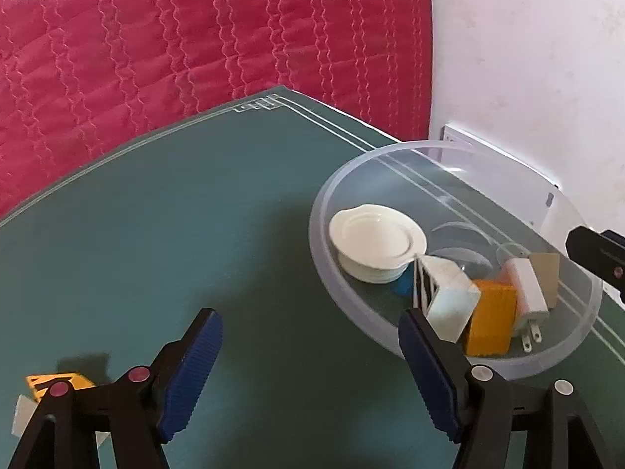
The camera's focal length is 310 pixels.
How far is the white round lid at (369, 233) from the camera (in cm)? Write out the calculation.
Physical size ≈ 6.7 cm
Edges: (330, 223), (426, 250)
Apparent size = √((426 - 330)² + (250 - 223)²) = 100 px
Depth = focal length × physical size / apparent size = 310 × 6.7 / 100 = 20.8 cm
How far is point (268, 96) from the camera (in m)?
0.510
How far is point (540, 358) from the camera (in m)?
0.114
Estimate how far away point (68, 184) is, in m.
0.372
